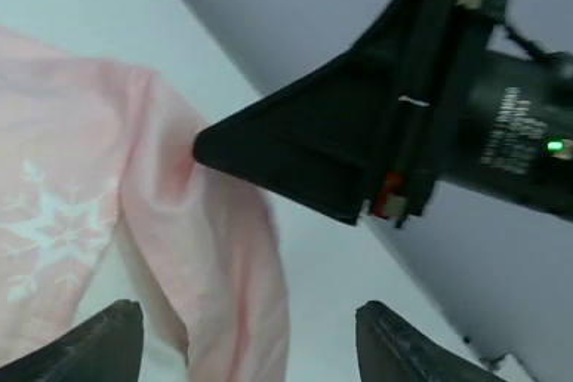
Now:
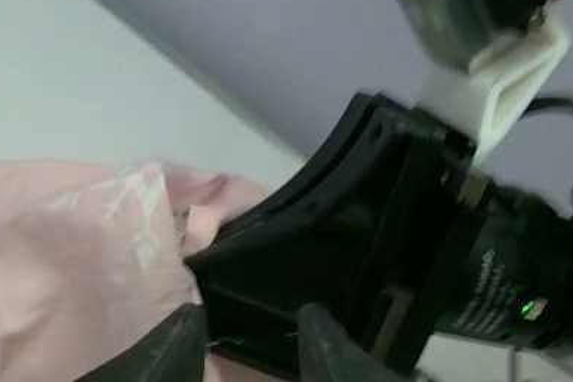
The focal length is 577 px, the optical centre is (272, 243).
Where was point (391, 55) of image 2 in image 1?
hidden
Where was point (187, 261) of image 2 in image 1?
moved
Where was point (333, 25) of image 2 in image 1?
hidden
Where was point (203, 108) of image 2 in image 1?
hidden
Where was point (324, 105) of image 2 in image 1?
hidden
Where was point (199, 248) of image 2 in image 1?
moved
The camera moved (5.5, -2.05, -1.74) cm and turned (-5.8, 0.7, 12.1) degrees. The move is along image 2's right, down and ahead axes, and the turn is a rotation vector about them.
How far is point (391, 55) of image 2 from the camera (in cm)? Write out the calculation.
Same point in image 1: hidden, so can't triangulate
Estimated depth ≈ 61.6 cm
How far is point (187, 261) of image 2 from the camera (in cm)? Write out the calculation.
Same point in image 1: it moved, so can't triangulate
Estimated depth ≈ 19.8 cm
